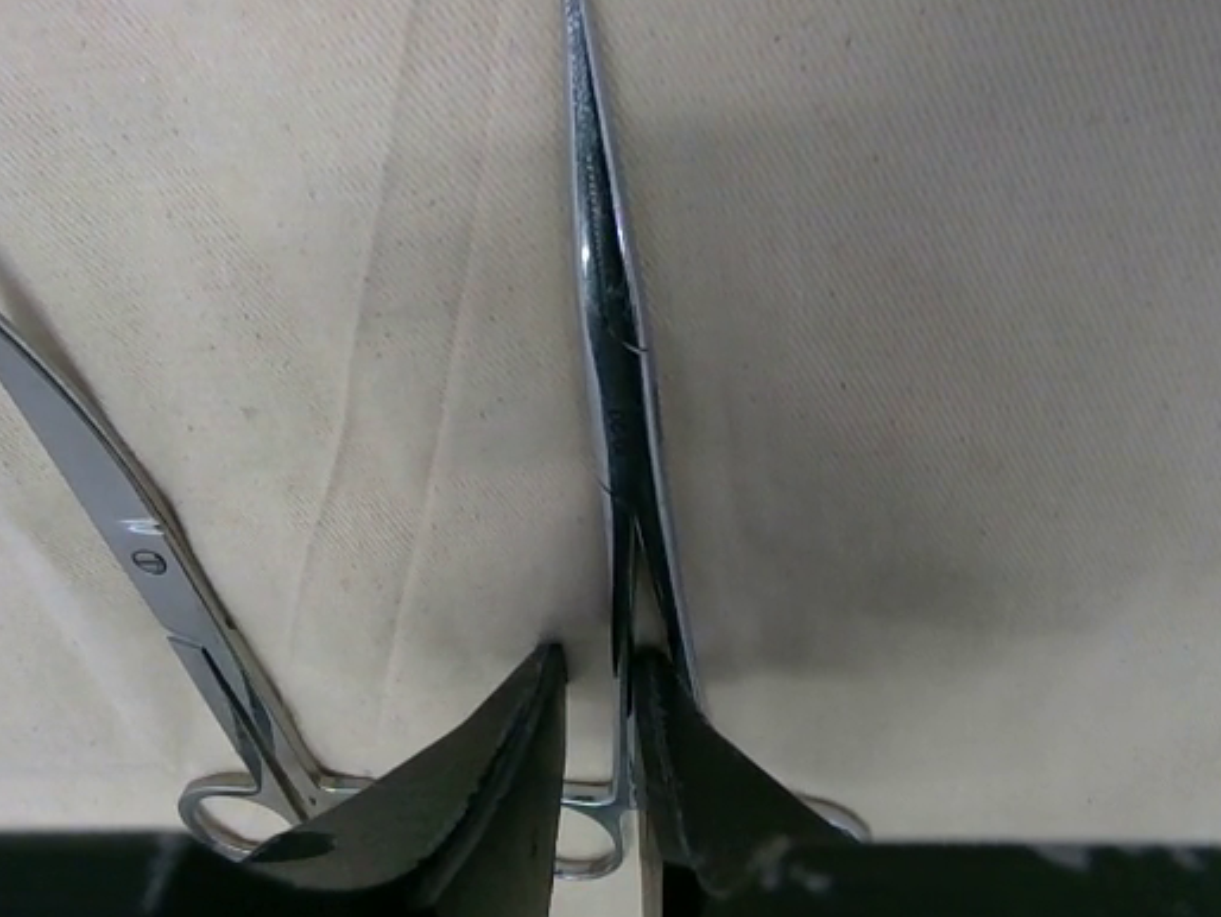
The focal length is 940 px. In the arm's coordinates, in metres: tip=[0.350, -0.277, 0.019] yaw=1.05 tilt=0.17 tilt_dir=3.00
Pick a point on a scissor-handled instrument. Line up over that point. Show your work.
Scissor-handled instrument: at (283, 780)
Spot straight below the gripper: (602, 666)
Gap right in the picture ≈ -0.062 m
Gap up in the picture ≈ -0.037 m
Picture right, in the arm's axes = (cos(yaw), sin(yaw)) = (cos(1.05), sin(1.05)) = (0.498, 0.867)
Picture up, in the arm's axes = (-sin(yaw), cos(yaw)) = (-0.867, 0.498)
Move = gap right × picture right + gap up × picture up = -0.062 × (0.498, 0.867) + (-0.037) × (-0.867, 0.498) = (0.001, -0.072) m
New position = tip + move = (0.350, -0.277) + (0.001, -0.072) = (0.351, -0.349) m
Length of the move = √(0.001² + (-0.072)²) = 0.072 m
Lined up before moving (within 0.02 m)? 0.072 ≥ 0.02, so no
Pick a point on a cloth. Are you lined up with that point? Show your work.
Cloth: at (1022, 264)
Spot straight below the gripper: (602, 666)
Gap right in the picture ≈ 0.046 m
Gap up in the picture ≈ 0.071 m
Picture right, in the arm's axes = (cos(yaw), sin(yaw)) = (cos(1.05), sin(1.05)) = (0.498, 0.867)
Picture up, in the arm's axes = (-sin(yaw), cos(yaw)) = (-0.867, 0.498)
Move = gap right × picture right + gap up × picture up = 0.046 × (0.498, 0.867) + 0.071 × (-0.867, 0.498) = (-0.039, 0.075) m
New position = tip + move = (0.350, -0.277) + (-0.039, 0.075) = (0.311, -0.202) m
Length of the move = √((-0.039)² + 0.075²) = 0.085 m
Lined up (within 0.02 m)? 0.085 ≥ 0.02, so no
